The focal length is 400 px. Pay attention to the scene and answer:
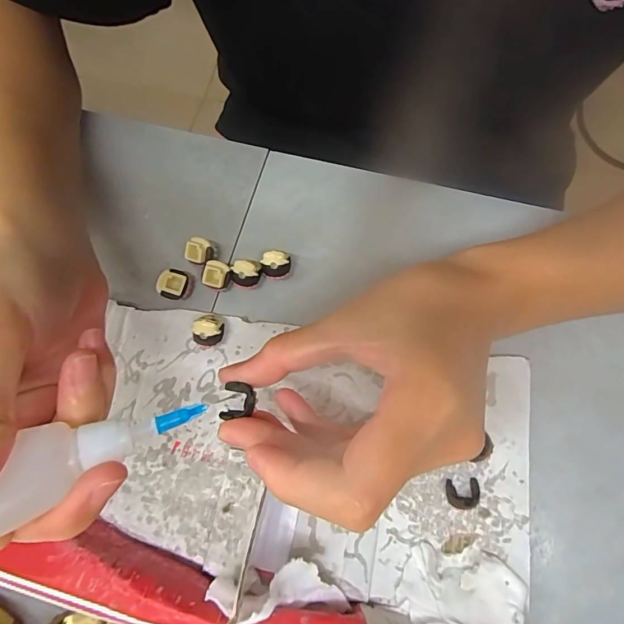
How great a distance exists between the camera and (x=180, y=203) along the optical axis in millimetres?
248

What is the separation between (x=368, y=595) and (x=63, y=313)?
17.5cm

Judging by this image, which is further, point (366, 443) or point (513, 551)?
point (513, 551)

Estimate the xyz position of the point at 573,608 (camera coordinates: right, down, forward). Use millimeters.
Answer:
(117, 130, 185)

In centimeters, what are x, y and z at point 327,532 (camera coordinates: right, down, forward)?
(0.8, 10.0, 19.7)

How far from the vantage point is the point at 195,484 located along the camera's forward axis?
0.692ft

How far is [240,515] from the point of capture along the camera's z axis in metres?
0.201

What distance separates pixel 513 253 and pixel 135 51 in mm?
1145

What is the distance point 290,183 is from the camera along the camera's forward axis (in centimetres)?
24.3

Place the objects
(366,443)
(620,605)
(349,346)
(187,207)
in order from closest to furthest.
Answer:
(366,443) → (349,346) → (620,605) → (187,207)

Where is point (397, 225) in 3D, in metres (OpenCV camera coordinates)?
(0.052, -0.054, 0.235)

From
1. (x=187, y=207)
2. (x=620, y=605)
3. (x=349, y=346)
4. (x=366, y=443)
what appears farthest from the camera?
(x=187, y=207)

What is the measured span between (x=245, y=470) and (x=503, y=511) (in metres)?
0.125

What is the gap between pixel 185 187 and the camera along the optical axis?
0.819ft

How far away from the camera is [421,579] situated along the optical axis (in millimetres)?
189

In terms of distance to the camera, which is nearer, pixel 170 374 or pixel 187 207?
pixel 170 374

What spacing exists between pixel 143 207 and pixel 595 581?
0.995ft

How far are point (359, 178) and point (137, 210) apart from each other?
0.137 metres

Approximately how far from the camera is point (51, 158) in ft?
0.698

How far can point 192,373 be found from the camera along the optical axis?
222mm

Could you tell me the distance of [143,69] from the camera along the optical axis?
100.2cm

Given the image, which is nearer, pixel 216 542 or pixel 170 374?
pixel 216 542
